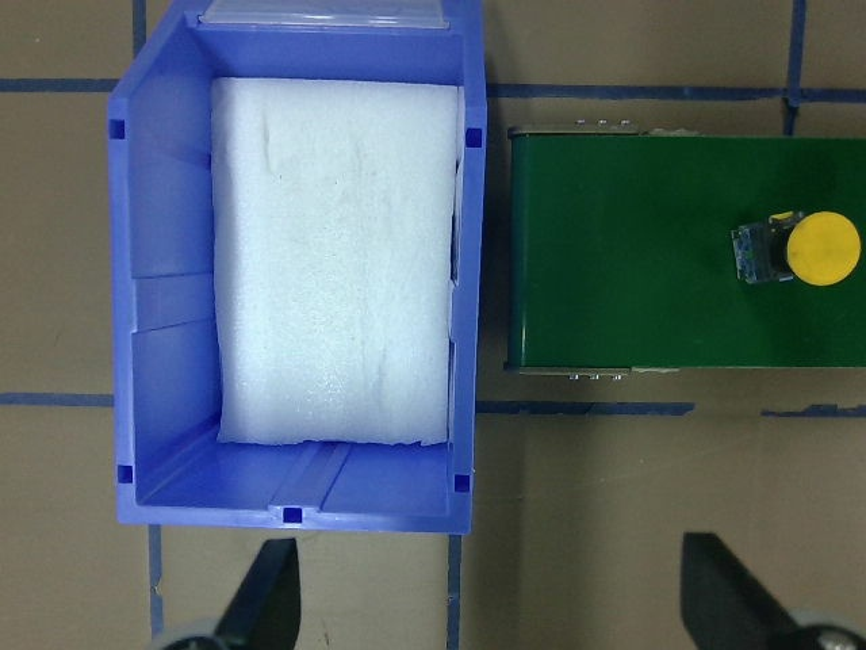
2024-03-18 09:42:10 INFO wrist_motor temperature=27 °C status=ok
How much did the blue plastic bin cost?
The photo doesn't show what the bin cost, so I can't tell.
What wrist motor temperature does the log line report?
The log line reports a wrist motor temperature of 27 °C.
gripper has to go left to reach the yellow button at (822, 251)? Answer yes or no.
No.
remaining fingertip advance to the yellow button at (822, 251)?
The yellow button at (822, 251) lies ahead of the gripper tips, along the gripper axis, by 17.9 centimeters.
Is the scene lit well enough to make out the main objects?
Yes, the lighting is good enough to see the main objects clearly.
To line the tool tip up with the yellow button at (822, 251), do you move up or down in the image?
Seen from the hand camera, aiming at the yellow button at (822, 251) calls for a shift up.
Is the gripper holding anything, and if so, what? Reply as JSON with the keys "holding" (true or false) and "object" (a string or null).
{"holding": false, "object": null}
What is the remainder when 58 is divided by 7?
The remainder is 2, because 7 times 8 is 56.
